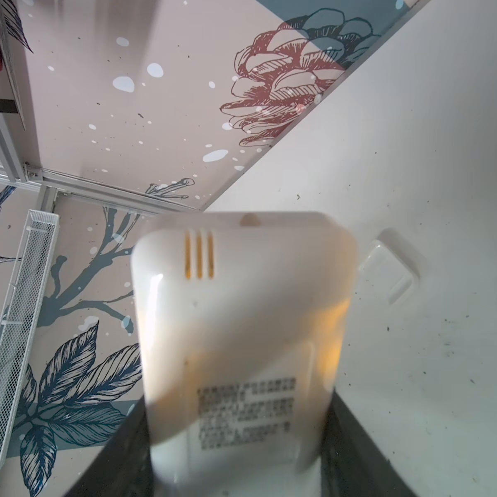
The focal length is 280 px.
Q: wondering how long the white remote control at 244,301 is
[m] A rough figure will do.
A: 0.07 m
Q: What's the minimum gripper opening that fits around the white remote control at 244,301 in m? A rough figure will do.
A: 0.05 m
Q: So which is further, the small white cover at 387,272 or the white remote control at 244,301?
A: The small white cover
